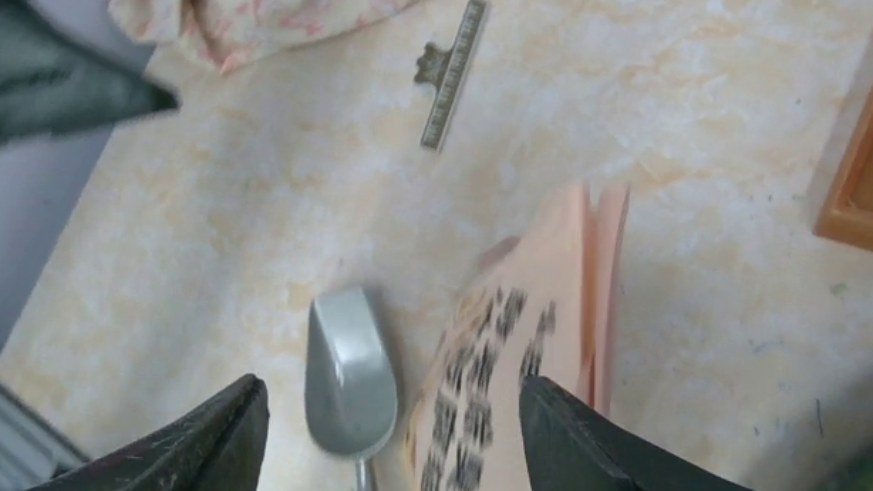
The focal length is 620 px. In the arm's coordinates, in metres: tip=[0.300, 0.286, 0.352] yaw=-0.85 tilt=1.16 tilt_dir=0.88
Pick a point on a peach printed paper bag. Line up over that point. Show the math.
Peach printed paper bag: pixel (532, 325)
Spot straight below the gripper: (507, 423)
Gap right in the image ~ 0.015 m
Gap up in the image ~ 0.039 m
Image right, in the arm's axes = (cos(yaw), sin(yaw)) = (cos(-0.85), sin(-0.85)) = (0.660, -0.751)
Image up, in the arm's axes = (-sin(yaw), cos(yaw)) = (0.751, 0.660)
Move = gap right * image right + gap up * image up = 0.015 * (0.660, -0.751) + 0.039 * (0.751, 0.660) = (0.039, 0.014) m
New position = tip + move = (0.300, 0.286) + (0.039, 0.014) = (0.339, 0.300) m
Length of the move = sqrt(0.039**2 + 0.014**2) = 0.041 m
Lined up before moving (within 0.02 m)? 0.041 >= 0.02, so no
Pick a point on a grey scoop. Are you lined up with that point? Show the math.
Grey scoop: pixel (349, 367)
Spot straight below the gripper: (507, 423)
Gap right in the image ~ -0.176 m
Gap up in the image ~ 0.064 m
Image right, in the arm's axes = (cos(yaw), sin(yaw)) = (cos(-0.85), sin(-0.85)) = (0.660, -0.751)
Image up, in the arm's axes = (-sin(yaw), cos(yaw)) = (0.751, 0.660)
Move = gap right * image right + gap up * image up = -0.176 * (0.660, -0.751) + 0.064 * (0.751, 0.660) = (-0.068, 0.174) m
New position = tip + move = (0.300, 0.286) + (-0.068, 0.174) = (0.232, 0.460) m
Length of the move = sqrt((-0.068)**2 + 0.174**2) = 0.187 m
Lined up (within 0.02 m)? 0.187 >= 0.02, so no
